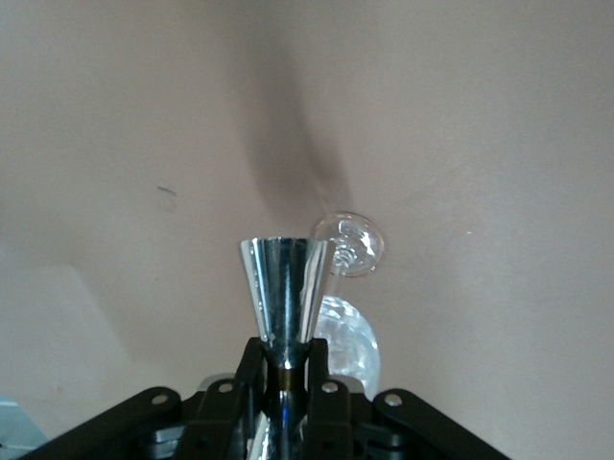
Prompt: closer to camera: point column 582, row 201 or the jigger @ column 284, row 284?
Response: jigger @ column 284, row 284

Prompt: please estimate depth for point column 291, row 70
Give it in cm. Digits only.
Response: 28.3

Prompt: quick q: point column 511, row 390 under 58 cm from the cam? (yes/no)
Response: Yes

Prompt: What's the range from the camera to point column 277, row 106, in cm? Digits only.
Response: 29.9

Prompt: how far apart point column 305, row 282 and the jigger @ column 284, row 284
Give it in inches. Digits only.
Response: 0.3

